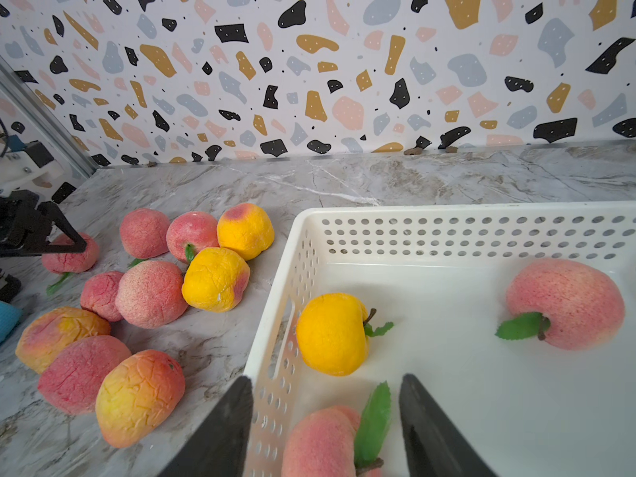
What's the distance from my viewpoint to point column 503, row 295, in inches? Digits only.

10.6

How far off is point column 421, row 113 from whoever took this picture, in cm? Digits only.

45.2

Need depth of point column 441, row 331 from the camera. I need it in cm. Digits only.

26.3

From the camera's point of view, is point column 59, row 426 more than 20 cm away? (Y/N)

Y

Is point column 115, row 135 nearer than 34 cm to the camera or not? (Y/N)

N

